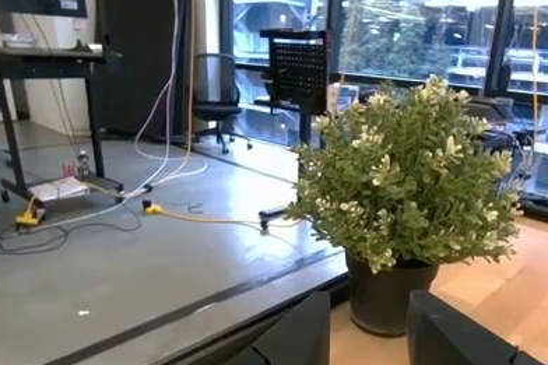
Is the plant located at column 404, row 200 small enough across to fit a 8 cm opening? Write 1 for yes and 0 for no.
0

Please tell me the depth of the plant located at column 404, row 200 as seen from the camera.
32 cm

